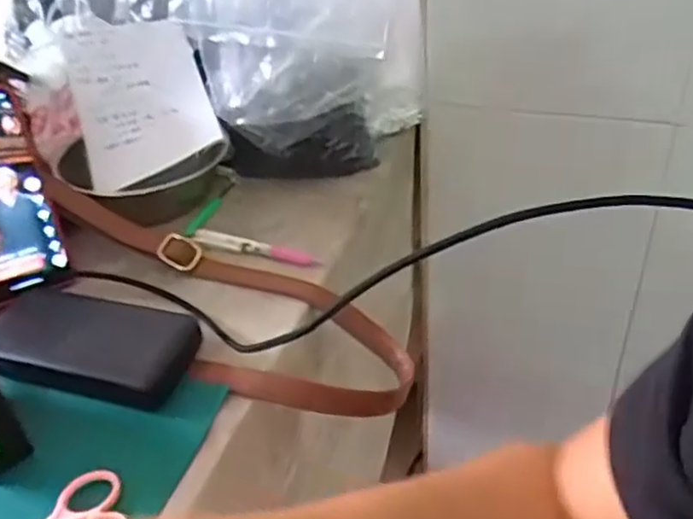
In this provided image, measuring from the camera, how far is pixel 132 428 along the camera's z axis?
448mm

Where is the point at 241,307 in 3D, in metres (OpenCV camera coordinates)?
(-0.083, 0.038, 0.541)

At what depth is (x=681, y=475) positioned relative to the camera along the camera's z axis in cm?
25.1

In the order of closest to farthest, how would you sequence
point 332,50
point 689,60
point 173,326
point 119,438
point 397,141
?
point 119,438 → point 173,326 → point 689,60 → point 332,50 → point 397,141

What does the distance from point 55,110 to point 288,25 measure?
0.844 feet

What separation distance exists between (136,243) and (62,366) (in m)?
0.151

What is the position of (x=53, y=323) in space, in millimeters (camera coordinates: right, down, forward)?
(-216, 47, 503)

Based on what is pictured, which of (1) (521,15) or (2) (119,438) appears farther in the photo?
(1) (521,15)

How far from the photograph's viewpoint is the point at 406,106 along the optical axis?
73.1cm

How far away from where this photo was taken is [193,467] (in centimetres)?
42.8

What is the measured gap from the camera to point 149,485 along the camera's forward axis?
0.421 m

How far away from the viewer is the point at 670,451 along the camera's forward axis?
25.5 centimetres

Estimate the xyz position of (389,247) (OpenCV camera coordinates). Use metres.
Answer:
(0.048, -0.013, 0.756)

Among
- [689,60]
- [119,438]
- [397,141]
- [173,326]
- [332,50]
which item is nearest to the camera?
[119,438]

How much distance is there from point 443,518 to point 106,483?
0.213m

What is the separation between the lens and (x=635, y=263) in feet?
1.763

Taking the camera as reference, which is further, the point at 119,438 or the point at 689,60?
the point at 689,60

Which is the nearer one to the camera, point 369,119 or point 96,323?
point 96,323

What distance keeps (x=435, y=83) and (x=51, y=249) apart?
0.410 meters

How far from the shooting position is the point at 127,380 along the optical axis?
1.502 ft

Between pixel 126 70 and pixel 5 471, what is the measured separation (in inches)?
16.56

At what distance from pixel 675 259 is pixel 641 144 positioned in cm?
20.4

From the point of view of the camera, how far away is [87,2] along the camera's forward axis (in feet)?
2.596
